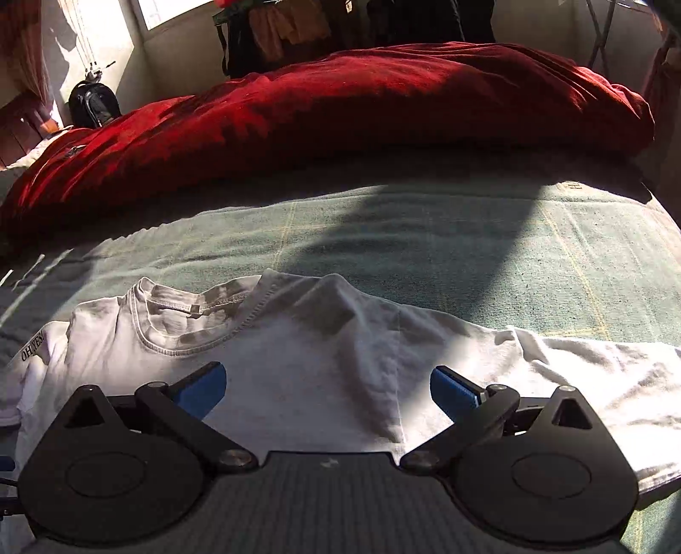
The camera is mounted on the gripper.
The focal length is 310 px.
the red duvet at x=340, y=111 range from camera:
40.7cm
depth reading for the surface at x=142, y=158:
49.1cm
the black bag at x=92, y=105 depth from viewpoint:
112.9cm
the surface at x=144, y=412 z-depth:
7.6cm
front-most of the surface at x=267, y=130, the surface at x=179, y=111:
the surface at x=267, y=130
